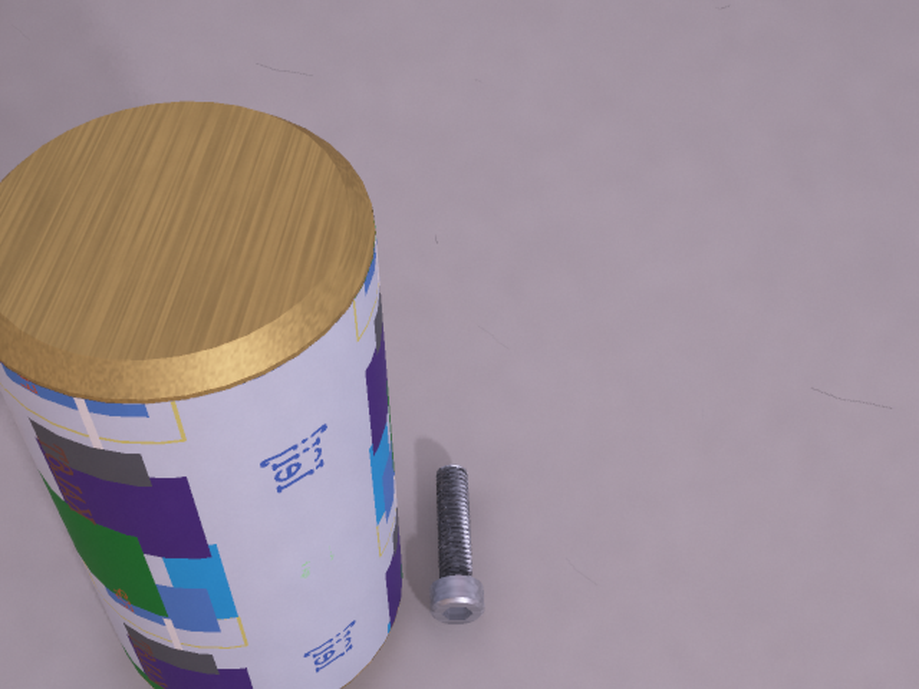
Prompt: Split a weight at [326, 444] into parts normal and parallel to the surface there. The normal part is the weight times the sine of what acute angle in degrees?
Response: 0

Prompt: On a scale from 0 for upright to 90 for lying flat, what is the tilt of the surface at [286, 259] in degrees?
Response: 90

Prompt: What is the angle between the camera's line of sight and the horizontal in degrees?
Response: 50

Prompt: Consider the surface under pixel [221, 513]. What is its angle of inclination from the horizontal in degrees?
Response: 90

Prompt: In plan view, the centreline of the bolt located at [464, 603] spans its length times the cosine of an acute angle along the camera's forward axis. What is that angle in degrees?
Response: 2

